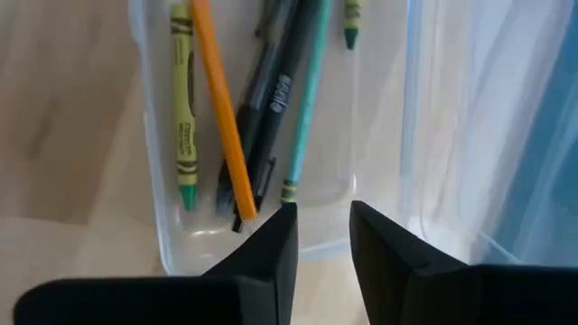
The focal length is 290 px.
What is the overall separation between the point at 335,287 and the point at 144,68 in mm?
170

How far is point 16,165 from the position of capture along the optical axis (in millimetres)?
111

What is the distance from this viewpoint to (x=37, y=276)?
0.12 metres

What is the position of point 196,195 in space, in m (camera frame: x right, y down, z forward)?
(-0.048, 0.016, 0.143)

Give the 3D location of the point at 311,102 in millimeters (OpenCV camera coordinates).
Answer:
(9, -33, 162)

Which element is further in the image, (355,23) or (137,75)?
(355,23)

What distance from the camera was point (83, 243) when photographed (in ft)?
0.41

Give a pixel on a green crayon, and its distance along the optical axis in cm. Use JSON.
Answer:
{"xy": [182, 118], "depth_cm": 13.0}

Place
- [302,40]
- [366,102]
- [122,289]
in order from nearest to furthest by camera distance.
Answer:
[122,289] < [302,40] < [366,102]

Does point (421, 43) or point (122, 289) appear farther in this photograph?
point (421, 43)

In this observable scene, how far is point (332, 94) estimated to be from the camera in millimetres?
170

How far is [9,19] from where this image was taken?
104 millimetres

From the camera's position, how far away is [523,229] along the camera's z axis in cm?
29.5

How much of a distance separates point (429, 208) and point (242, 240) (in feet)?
0.48

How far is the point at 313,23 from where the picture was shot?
0.15 metres

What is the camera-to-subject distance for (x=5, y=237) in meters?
0.11

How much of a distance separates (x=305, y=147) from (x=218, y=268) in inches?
4.41

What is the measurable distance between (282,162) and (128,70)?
0.274 ft
